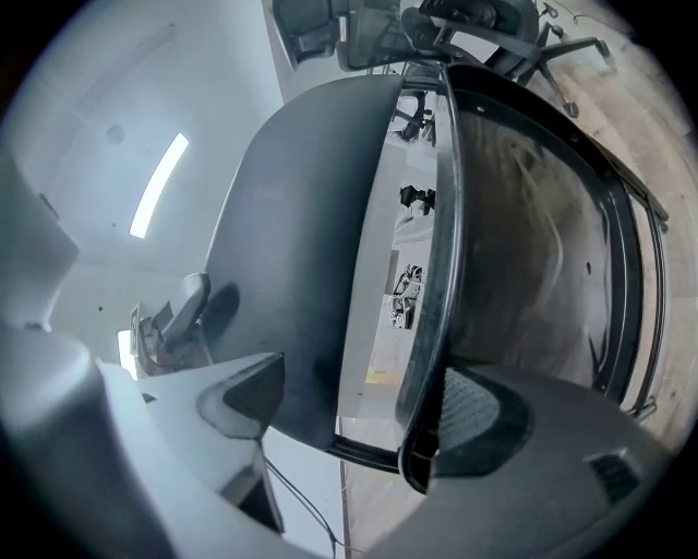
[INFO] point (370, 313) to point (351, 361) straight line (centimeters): 8.1
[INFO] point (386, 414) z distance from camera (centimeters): 25.7
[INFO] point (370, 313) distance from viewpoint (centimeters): 25.3
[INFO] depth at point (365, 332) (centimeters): 25.0
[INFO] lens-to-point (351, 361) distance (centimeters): 23.9
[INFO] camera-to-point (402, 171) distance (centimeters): 29.2
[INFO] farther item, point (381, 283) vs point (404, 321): point (404, 321)
